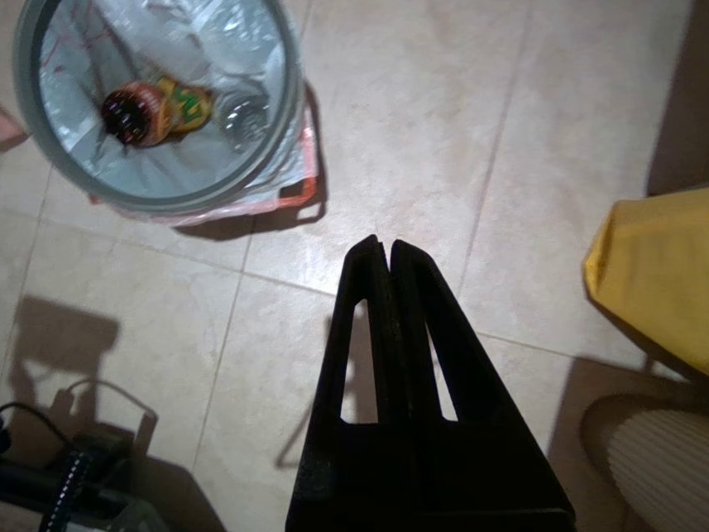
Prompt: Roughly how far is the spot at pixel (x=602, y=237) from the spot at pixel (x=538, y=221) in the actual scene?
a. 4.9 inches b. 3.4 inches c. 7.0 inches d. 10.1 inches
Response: b

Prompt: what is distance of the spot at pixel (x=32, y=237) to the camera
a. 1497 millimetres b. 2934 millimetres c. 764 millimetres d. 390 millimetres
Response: c

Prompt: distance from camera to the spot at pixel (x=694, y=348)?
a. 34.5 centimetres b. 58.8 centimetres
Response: b

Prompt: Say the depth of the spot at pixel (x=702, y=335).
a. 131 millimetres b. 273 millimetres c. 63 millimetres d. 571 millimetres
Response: d

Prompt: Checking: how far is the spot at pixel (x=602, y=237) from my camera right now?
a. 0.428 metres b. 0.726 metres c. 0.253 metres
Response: b

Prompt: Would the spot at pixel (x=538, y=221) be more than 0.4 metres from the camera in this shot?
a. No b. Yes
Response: b

